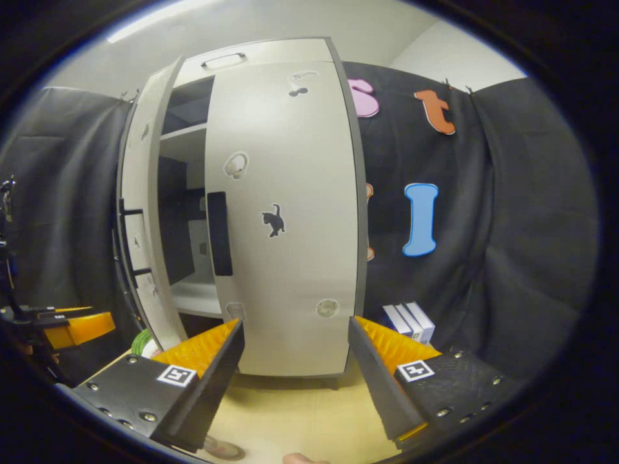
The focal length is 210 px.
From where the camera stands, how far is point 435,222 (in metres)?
0.68

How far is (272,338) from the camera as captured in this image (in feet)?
1.19

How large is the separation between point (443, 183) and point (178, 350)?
86.3 centimetres

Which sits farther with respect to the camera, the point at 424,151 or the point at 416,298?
the point at 416,298

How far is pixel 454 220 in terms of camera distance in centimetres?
66.1

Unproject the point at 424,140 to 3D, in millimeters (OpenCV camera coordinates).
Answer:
(449, -396, 627)

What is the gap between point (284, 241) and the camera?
1.096ft

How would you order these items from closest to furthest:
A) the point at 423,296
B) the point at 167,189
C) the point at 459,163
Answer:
the point at 167,189 < the point at 459,163 < the point at 423,296

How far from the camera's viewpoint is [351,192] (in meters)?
0.32

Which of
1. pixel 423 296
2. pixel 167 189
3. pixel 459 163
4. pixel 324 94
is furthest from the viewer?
pixel 423 296

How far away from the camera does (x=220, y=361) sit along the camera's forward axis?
8.2cm

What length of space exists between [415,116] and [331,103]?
55.4 cm

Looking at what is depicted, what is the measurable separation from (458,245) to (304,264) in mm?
695

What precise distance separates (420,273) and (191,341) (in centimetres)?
81.2

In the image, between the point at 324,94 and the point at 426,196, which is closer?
the point at 324,94

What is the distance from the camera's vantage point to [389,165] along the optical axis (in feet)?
2.18

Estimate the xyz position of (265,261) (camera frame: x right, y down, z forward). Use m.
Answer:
(-0.073, 0.058, 0.339)

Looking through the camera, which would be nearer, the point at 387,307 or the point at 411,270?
the point at 387,307

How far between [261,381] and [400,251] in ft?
2.21

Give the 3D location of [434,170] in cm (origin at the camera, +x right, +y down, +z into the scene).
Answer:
(47.8, -26.2, 64.3)

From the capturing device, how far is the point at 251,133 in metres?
0.31

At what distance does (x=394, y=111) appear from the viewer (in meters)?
0.62

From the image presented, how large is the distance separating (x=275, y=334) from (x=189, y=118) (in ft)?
2.41
